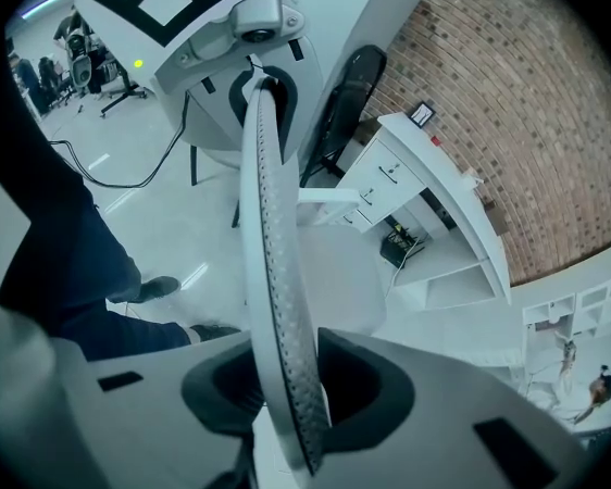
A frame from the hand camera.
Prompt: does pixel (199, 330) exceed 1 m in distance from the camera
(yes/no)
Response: no

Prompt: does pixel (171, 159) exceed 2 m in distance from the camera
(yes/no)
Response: no

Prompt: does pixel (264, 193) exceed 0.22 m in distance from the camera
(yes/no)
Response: no

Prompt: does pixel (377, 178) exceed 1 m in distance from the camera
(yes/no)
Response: no

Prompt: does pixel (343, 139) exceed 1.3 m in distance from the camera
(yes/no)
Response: no

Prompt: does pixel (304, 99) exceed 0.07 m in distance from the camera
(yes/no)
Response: yes

